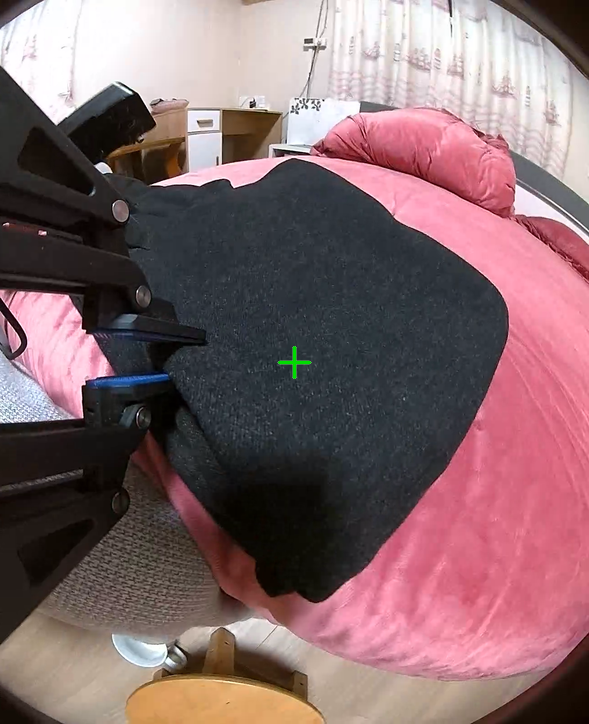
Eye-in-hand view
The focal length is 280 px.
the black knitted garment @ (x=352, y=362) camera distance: 13.7 cm.
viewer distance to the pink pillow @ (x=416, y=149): 75.1 cm.
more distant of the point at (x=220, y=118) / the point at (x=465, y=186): The point at (x=220, y=118).
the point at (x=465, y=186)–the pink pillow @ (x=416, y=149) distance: 23.6 cm.
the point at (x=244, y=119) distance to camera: 157.5 cm.
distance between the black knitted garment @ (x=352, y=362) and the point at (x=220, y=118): 201.9 cm.
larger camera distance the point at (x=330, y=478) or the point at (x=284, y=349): The point at (x=284, y=349).
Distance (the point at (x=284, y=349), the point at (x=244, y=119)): 233.8 cm.
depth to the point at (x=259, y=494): 9.9 cm.
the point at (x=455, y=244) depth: 30.2 cm.
